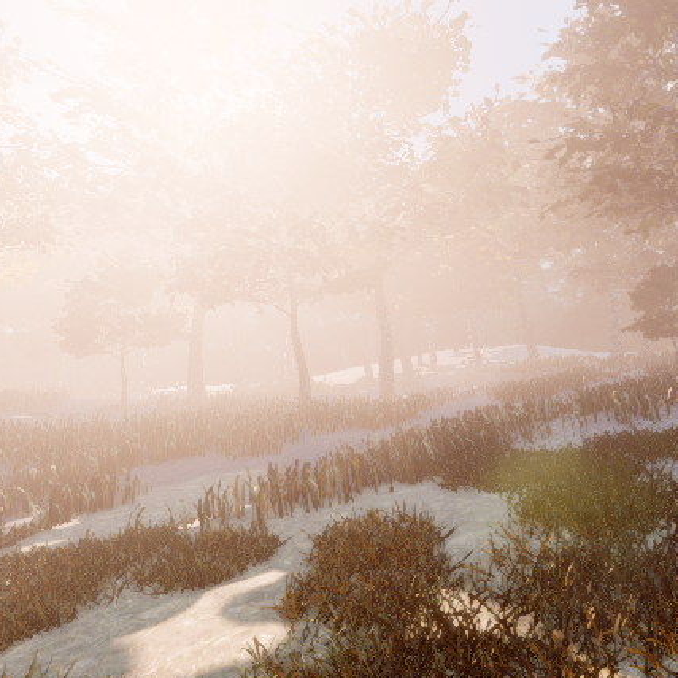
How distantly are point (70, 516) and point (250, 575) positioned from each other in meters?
10.6

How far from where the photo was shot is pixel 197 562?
365 inches

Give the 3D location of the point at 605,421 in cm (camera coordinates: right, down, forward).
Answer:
(1040, 318, 1884)

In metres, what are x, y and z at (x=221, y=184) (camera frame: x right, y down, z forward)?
(-8.38, -11.41, 37.86)

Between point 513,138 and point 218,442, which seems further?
point 513,138

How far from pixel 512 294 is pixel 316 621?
65201 millimetres

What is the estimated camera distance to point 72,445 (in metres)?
28.3

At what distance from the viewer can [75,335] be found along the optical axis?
148 ft

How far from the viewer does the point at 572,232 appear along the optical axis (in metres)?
51.1

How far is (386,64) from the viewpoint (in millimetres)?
43982

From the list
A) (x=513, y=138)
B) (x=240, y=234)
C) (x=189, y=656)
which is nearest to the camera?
(x=189, y=656)

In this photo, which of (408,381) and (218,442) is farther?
(408,381)

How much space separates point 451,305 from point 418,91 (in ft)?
91.7

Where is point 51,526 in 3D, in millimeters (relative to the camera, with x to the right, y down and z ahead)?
(-8427, 5509, 16818)

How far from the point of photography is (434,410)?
35.7 metres

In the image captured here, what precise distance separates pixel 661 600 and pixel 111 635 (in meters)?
7.28

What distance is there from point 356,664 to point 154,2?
49.4 m

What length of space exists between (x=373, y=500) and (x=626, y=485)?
6.12 m

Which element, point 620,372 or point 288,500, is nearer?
point 288,500

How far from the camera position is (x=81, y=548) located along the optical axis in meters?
12.1

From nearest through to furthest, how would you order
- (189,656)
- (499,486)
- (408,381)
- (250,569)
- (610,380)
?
(189,656)
(250,569)
(499,486)
(610,380)
(408,381)

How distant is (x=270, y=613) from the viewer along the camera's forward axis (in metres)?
7.62

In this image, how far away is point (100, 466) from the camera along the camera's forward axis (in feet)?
77.7
